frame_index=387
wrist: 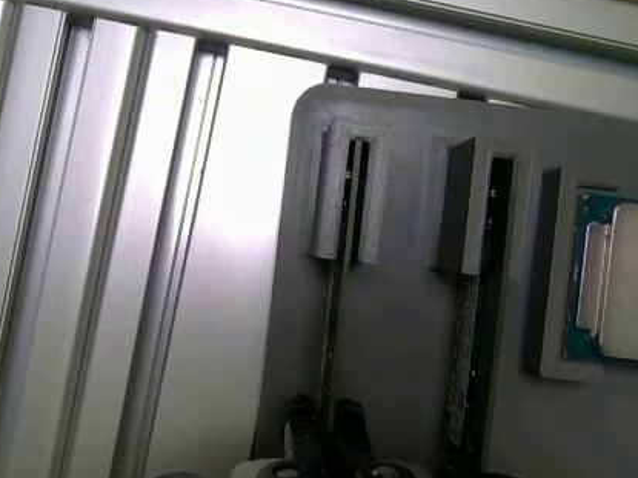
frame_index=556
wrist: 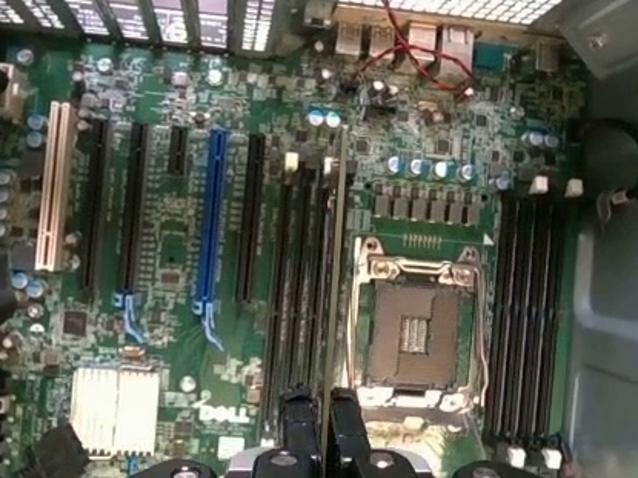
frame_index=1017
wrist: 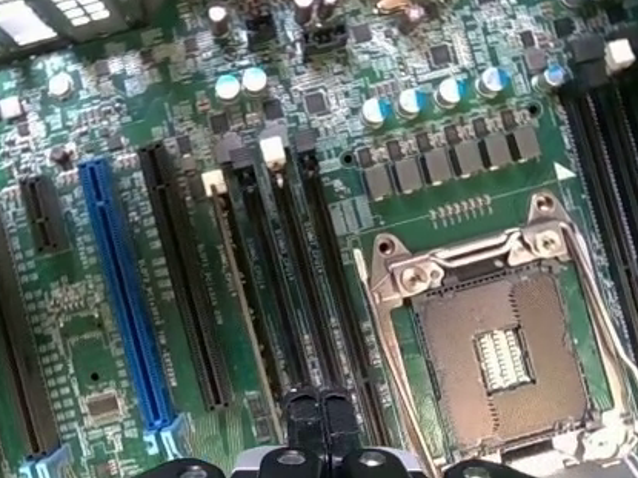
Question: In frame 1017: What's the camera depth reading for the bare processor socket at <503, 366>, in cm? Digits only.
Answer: 21

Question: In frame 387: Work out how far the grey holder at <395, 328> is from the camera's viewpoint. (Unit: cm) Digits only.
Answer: 17

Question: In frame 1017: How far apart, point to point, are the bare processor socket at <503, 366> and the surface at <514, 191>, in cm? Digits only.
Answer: 6

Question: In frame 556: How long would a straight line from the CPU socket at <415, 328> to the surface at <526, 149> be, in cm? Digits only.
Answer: 12

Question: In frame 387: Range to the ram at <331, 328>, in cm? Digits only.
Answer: 17

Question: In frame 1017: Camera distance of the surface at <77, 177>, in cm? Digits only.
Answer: 20

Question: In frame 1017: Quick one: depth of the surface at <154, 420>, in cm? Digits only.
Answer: 19

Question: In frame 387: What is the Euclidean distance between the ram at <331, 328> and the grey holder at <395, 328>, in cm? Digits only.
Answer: 2

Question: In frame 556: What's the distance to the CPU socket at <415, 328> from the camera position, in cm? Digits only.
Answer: 34

